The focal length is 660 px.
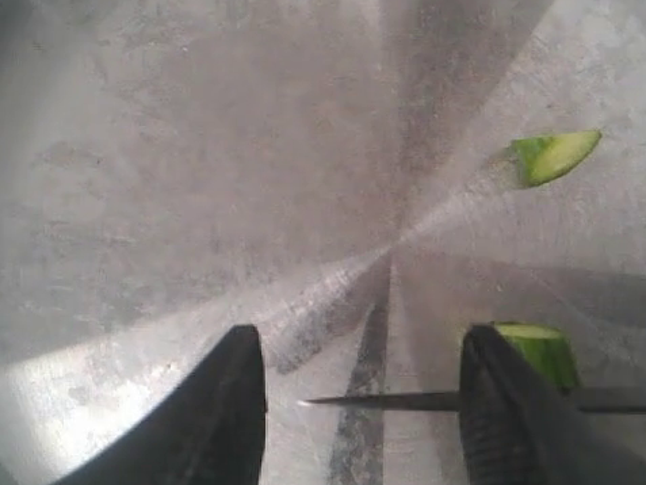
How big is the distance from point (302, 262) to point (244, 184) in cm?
2.7

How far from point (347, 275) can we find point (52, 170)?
0.085 meters

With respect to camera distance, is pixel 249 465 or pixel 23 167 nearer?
pixel 249 465

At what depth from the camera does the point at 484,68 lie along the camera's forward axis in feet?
0.621

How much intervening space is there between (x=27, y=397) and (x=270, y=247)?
0.071m

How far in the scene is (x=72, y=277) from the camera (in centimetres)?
18.2

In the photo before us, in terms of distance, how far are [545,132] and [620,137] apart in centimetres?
2.2

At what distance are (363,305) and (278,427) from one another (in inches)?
1.51

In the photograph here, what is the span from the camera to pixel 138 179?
185 mm

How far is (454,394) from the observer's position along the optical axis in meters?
0.181

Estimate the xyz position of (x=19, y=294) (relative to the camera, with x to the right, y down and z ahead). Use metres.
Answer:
(-0.079, 0.013, 0.181)

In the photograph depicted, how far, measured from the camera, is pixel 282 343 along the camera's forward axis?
7.14 inches

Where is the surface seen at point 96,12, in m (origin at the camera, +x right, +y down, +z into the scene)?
(-0.063, -0.065, 0.188)

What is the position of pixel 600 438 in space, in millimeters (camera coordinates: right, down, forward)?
(34, 24, 82)

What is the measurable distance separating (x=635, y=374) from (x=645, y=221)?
0.139 ft

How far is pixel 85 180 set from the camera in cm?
18.5

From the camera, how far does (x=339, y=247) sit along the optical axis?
0.184 meters

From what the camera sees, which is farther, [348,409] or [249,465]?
[348,409]

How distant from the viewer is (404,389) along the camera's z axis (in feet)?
0.592

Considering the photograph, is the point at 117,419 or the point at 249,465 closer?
the point at 249,465

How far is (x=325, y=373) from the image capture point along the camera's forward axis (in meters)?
0.181
